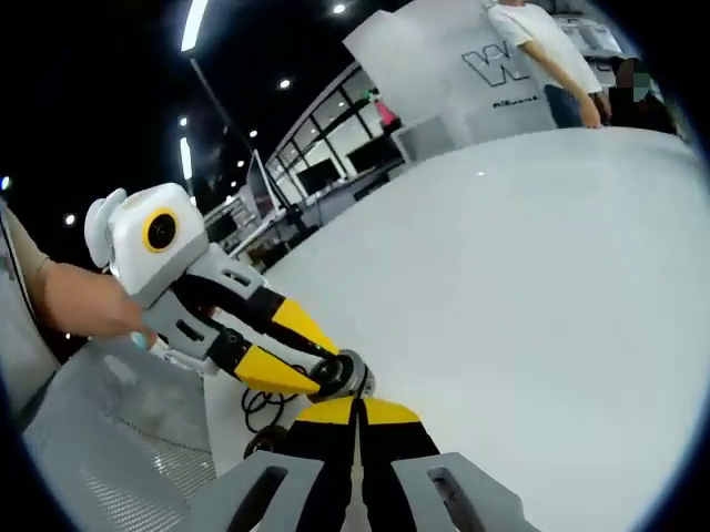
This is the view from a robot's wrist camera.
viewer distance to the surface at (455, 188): 15.8 inches
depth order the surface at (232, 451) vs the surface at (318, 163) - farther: the surface at (318, 163)
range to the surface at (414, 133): 58.2 inches
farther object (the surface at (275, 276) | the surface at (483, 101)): the surface at (483, 101)
